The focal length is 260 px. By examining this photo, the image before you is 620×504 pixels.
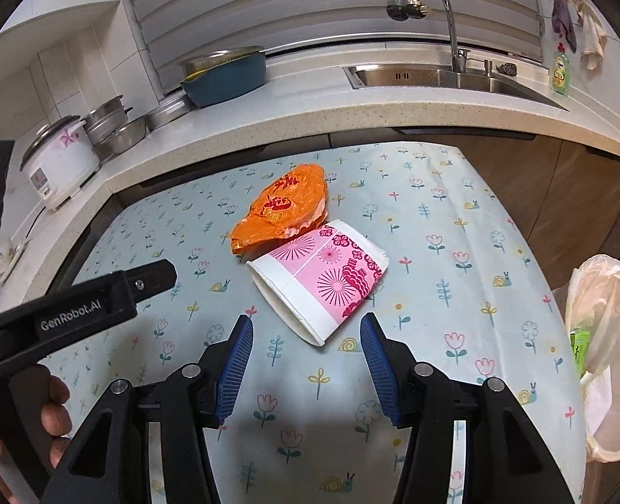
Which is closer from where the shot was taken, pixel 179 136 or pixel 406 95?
pixel 406 95

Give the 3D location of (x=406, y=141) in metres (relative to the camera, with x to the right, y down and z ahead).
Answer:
(0.155, -0.178, 0.363)

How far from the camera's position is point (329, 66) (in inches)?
28.04

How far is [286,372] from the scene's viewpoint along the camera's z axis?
16.3 centimetres

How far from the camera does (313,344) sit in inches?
6.87

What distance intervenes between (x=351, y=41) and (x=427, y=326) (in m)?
0.95

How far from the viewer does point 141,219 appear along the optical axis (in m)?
0.39

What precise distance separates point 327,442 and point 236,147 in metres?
0.41

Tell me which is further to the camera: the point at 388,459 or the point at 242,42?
the point at 242,42

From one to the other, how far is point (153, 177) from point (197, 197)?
0.16 metres

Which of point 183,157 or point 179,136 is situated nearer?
point 183,157

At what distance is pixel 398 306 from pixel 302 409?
0.328ft

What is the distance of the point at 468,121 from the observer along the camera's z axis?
316 millimetres

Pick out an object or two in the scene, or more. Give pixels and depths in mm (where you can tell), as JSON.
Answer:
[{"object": "sink", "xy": [442, 77], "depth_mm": 615}, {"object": "white bin bag", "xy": [603, 344]}, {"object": "rice cooker", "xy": [61, 162]}, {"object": "blue basin", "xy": [226, 79], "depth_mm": 554}, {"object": "flowered tablecloth", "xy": [450, 244], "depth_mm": 207}, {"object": "counter", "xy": [305, 108], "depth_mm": 361}]

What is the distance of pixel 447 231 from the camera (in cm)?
21.7

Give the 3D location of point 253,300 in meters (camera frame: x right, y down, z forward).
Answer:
(-0.048, 0.042, 0.213)

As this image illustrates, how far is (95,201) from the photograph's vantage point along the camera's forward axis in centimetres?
40.8

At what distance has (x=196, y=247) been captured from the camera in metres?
0.28
